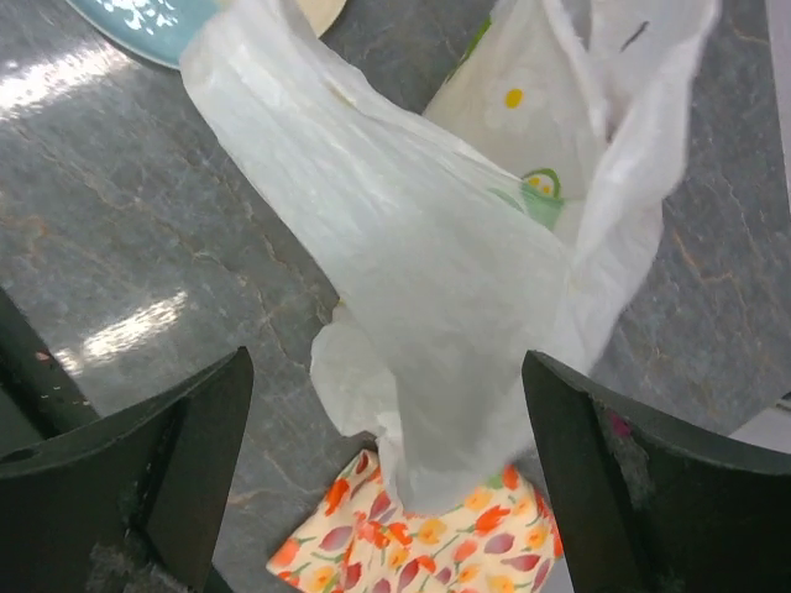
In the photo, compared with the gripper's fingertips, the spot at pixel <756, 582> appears lower.
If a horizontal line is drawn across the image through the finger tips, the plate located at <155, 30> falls above it.
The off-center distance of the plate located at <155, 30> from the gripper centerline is 14.8 centimeters to the left.
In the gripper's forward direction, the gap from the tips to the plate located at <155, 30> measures 24.8 centimeters.
